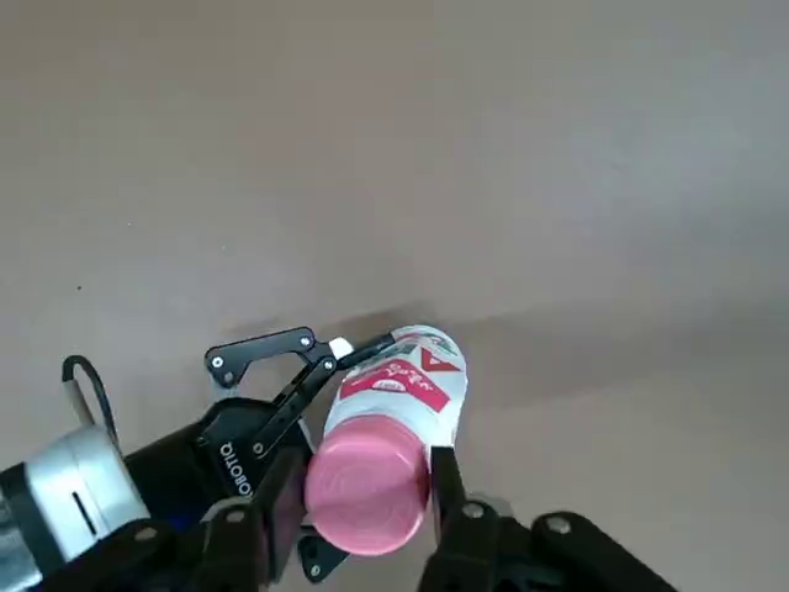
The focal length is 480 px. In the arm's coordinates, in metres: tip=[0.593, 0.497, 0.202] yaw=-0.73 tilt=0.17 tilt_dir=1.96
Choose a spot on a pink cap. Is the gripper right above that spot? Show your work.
Pink cap: pixel (367, 485)
Going straight down, the gripper lands at: (369, 465)
Error right in the image ≈ 0.003 m
Error up in the image ≈ 0.000 m
Image right, in the arm's axes = (cos(yaw), sin(yaw)) = (cos(-0.73), sin(-0.73)) = (0.745, -0.667)
Image up, in the arm's axes = (-sin(yaw), cos(yaw)) = (0.667, 0.745)
Move = error right × image right + error up × image up = 0.003 × (0.745, -0.667) + 0.000 × (0.667, 0.745) = (0.002, -0.002) m
Goal = tip + move = (0.593, 0.497) + (0.002, -0.002) = (0.595, 0.495) m
Length of the move = √(0.002² + (-0.002)²) = 0.003 m
Lined up (within 0.02 m)? 0.003 < 0.02, so yes
